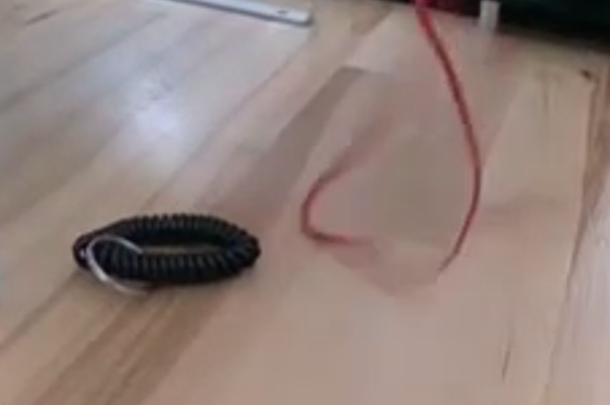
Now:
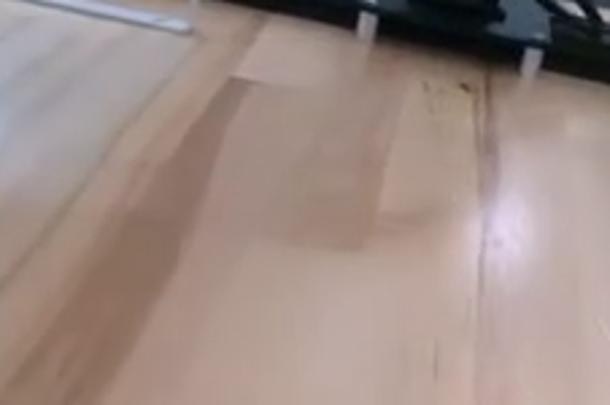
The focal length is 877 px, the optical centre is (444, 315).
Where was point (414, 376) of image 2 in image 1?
[480, 375]
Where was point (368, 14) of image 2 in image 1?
[490, 2]
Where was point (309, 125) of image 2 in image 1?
[414, 114]
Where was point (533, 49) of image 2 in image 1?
out of view
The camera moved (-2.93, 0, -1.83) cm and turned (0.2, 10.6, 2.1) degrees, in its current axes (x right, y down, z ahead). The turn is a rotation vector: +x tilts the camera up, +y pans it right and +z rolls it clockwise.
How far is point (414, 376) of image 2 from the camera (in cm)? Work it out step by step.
Same point in image 1: (480, 375)
Lens distortion: small
Without the rotation = (480, 375) rotated by (-0.2, -10.6, -2.1) degrees = (319, 380)
Disparity in x = 319 - 414 = -95 px
Pixels from centre = 319 - 444 = -125 px
Depth = (focal length * move right - pixels from centre * move ahead) / disparity = (877 * (-2.93) - (-125) * (-1.83)) / (-95) = (-2569.61 - 228.75) / (-95) = -2798.36 / (-95) = 29.5 cm
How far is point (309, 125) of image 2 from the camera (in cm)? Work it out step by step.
Same point in image 1: (414, 114)
Lens distortion: small
Without the rotation = (414, 114) rotated by (-0.2, -10.6, -2.1) degrees = (241, 117)
Disparity in x = 241 - 309 = -68 px
Pixels from centre = 241 - 444 = -203 px
Depth = (focal length * move right - pixels from centre * move ahead) / disparity = (877 * (-2.93) - (-203) * (-1.83)) / (-68) = (-2569.61 - 371.49) / (-68) = -2941.1 / (-68) = 43.3 cm
